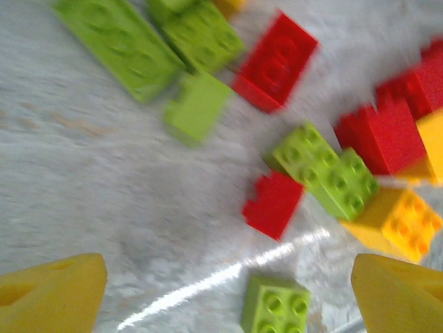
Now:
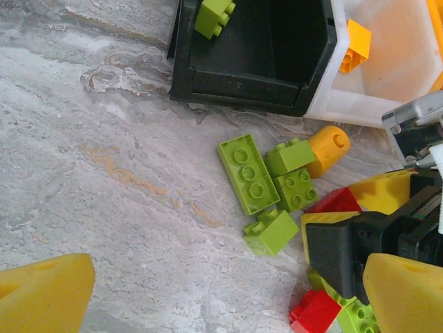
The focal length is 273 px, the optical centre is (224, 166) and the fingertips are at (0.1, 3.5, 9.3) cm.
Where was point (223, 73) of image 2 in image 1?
out of view
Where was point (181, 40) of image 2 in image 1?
out of view
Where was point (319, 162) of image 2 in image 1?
out of view
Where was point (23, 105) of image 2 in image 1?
out of view
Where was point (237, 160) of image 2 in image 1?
[97, 26]
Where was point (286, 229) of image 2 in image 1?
[208, 104]
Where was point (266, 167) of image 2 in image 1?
[146, 21]
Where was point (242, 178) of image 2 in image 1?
[116, 51]
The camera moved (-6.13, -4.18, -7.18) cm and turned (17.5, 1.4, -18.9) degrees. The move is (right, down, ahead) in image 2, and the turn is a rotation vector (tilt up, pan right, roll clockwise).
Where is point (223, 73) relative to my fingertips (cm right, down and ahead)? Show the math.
In image 1: out of view, so can't triangulate
Estimated depth ≈ 20.6 cm
Right of the camera = (x - centre x) × depth / focal length = (223 - 224) × 20.6 / 273 = -0.1 cm
Down from the camera = (y - centre y) × depth / focal length = (73 - 166) × 20.6 / 273 = -7.0 cm
Offset = (right, down, depth) - fingertips = (-0.1, -7.0, 20.6) - (0.1, 3.5, 9.3) = (-0.2, -10.5, 11.3) cm
Between the fingers? no
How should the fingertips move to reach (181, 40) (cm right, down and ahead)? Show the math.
In image 1: out of view, so can't triangulate
Estimated depth ≈ 18.2 cm
Right of the camera = (x - centre x) × depth / focal length = (181 - 224) × 18.2 / 273 = -2.9 cm
Down from the camera = (y - centre y) × depth / focal length = (40 - 166) × 18.2 / 273 = -8.4 cm
Offset = (right, down, depth) - fingertips = (-2.9, -8.4, 18.2) - (0.1, 3.5, 9.3) = (-3.0, -11.9, 8.9) cm
Between the fingers? no
